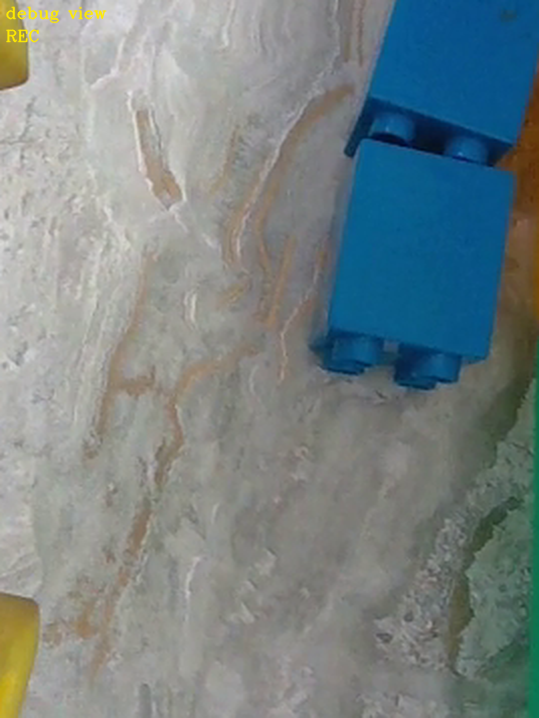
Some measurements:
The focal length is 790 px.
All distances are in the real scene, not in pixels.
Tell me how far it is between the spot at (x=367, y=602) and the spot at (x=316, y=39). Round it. 5 in
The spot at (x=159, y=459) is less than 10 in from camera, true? yes
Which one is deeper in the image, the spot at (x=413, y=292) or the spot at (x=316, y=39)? the spot at (x=316, y=39)
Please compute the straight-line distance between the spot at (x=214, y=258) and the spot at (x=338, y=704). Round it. 4 in
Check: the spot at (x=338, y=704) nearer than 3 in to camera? no
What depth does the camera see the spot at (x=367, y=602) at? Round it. 7 in
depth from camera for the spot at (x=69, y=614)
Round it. 7 in
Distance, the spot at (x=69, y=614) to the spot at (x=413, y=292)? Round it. 4 in
